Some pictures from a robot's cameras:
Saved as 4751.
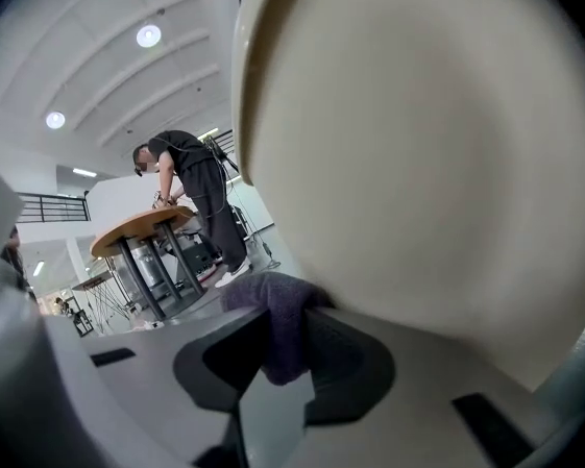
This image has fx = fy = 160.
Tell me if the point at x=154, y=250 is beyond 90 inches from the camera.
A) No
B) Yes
A

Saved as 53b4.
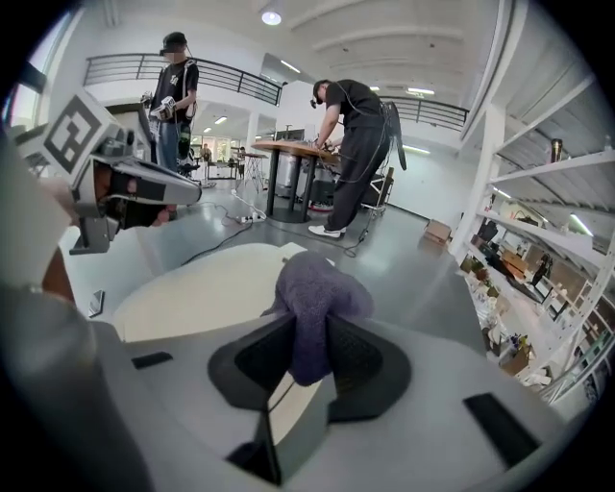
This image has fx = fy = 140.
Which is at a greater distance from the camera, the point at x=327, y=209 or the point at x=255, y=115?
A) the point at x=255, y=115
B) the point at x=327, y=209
A

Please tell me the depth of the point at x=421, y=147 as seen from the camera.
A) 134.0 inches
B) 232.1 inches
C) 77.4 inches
A

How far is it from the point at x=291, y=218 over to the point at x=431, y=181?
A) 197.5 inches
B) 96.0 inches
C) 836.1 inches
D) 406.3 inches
A

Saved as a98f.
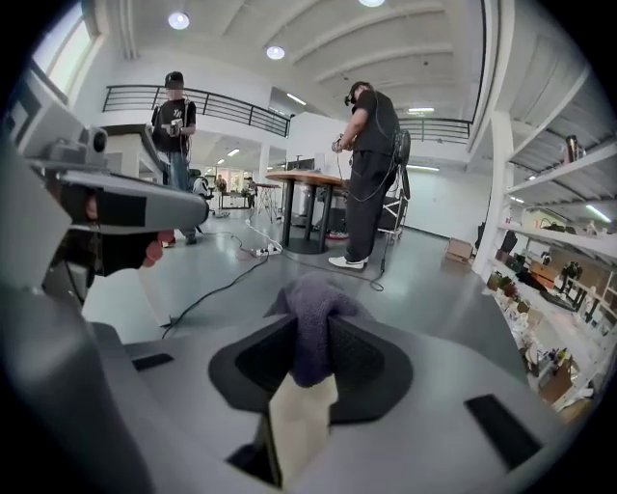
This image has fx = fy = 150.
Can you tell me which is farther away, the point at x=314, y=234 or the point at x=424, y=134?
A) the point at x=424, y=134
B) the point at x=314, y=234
A

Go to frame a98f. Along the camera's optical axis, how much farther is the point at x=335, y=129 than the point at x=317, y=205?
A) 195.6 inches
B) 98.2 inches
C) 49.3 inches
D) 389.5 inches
C

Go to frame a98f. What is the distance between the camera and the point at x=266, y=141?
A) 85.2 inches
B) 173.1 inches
B

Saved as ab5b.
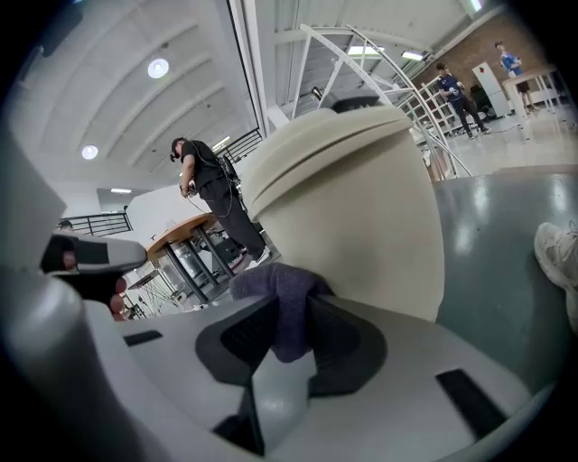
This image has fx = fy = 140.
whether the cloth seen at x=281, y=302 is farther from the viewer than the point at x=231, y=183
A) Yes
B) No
B

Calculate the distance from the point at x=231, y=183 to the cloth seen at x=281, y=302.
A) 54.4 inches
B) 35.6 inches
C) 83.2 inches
A

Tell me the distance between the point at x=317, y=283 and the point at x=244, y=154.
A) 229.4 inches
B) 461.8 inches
A

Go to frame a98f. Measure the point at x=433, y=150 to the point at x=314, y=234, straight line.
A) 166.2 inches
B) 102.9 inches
A

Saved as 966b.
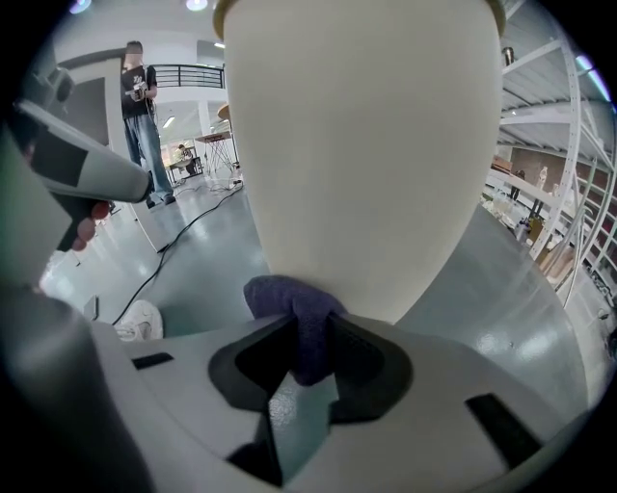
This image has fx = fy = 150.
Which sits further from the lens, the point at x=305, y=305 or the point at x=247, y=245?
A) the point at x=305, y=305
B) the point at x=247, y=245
B

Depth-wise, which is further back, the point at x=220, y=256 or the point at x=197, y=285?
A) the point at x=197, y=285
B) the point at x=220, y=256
B

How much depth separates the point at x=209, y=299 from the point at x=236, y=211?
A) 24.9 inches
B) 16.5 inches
B

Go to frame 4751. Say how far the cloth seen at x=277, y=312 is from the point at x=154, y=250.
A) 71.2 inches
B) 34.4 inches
A

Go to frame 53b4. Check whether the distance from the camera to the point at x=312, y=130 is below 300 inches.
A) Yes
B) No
A

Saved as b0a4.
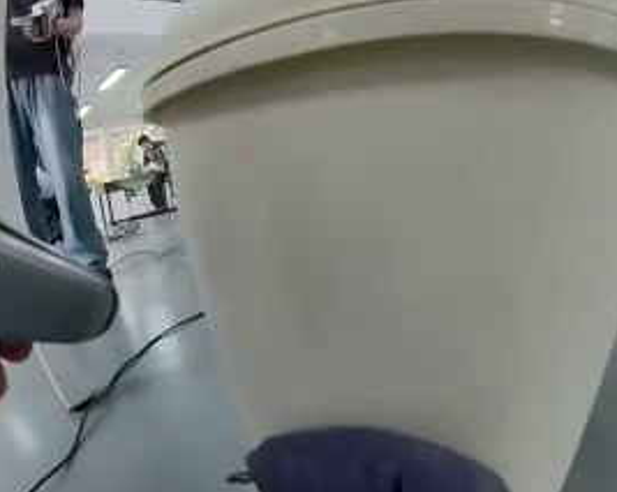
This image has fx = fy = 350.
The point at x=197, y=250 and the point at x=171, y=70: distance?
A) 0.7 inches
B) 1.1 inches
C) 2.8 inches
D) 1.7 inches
C

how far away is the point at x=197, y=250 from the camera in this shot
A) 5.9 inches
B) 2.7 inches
A

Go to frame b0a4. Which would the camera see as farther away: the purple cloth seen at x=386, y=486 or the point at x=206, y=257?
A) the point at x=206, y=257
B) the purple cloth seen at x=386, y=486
A

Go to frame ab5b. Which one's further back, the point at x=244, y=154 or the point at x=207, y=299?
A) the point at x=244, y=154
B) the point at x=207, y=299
A

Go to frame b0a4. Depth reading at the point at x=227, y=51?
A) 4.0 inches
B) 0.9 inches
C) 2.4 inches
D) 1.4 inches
A

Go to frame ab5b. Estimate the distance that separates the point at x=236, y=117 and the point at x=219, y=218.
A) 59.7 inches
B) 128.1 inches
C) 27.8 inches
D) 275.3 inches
D

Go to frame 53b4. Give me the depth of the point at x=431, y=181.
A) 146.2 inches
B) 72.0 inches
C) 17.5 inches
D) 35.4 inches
A

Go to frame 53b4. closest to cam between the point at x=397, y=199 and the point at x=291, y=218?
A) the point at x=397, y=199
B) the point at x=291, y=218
B

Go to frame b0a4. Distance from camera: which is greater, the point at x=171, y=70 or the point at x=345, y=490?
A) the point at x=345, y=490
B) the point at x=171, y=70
B

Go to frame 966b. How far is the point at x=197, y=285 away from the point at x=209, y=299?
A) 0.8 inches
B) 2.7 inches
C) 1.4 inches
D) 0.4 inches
B

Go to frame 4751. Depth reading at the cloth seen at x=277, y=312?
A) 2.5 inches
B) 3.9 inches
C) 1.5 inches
B

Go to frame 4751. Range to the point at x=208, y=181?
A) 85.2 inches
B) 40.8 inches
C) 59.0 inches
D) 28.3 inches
B

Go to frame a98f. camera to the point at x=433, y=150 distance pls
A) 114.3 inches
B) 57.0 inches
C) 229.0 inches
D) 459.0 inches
A

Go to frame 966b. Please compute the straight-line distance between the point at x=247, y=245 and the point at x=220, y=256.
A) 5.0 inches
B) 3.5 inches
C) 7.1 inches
B

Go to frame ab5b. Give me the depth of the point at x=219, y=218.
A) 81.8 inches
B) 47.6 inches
B

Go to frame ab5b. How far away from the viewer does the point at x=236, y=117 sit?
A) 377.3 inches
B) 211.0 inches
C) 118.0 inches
B

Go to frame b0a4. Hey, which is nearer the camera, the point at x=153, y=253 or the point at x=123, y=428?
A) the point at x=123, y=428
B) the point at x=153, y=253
A

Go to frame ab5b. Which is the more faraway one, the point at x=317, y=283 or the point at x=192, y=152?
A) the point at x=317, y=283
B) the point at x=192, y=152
B

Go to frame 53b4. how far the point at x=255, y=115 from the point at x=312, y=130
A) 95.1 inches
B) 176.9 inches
A

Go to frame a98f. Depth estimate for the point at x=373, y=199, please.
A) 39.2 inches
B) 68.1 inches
A

